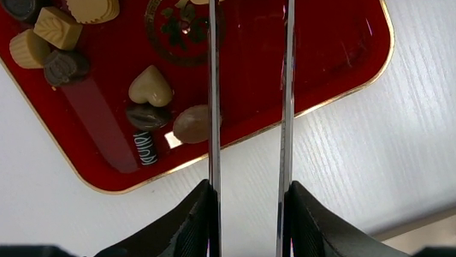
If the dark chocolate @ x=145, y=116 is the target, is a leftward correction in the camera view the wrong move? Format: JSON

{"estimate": "no"}

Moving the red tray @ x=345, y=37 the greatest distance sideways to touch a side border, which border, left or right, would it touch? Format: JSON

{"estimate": "left"}

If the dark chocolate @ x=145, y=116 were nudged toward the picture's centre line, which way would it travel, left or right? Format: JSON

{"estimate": "right"}

